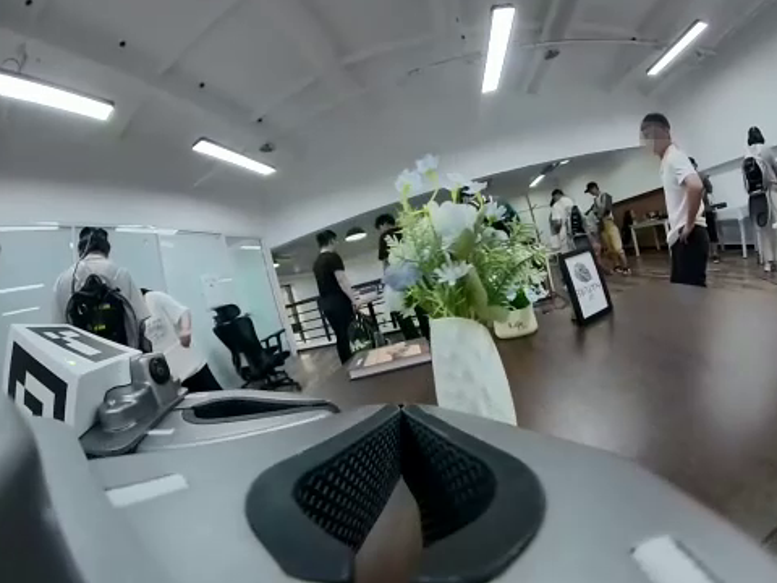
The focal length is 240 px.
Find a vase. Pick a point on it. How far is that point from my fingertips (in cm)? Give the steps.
Where the fingertips would meet: at (387, 396), depth: about 10.7 cm
Vase: at (471, 368), depth: about 19.4 cm
Ahead = object depth - fingertip depth = 19.4 - 10.7 = 8.7 cm
Right of the fingertips: about 6.5 cm
Down from the fingertips: about 2.0 cm
Total distance = sqrt(ahead^2 + right^2 + down^2) = sqrt(8.7^2 + 6.5^2 + 2.0^2) = 11.0 cm
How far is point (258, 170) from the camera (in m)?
2.813
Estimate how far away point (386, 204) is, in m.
3.826
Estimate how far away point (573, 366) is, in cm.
40.0
